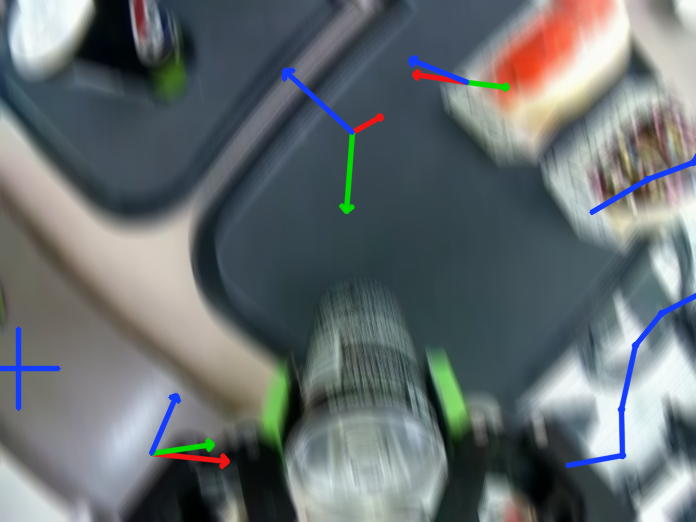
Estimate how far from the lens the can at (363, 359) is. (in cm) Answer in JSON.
{"answer_cm": 12.9}
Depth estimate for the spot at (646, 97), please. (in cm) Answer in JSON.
{"answer_cm": 18.8}
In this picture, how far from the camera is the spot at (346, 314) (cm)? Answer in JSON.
{"answer_cm": 16.9}
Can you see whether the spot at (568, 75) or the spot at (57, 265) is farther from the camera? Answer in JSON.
{"answer": "spot at (57, 265)"}
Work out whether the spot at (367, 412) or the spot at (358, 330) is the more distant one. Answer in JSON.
{"answer": "spot at (358, 330)"}
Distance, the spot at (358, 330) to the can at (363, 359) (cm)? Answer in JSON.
{"answer_cm": 2.3}
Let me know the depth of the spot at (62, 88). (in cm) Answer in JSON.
{"answer_cm": 21.3}
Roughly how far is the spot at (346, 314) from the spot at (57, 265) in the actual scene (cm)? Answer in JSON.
{"answer_cm": 23.7}
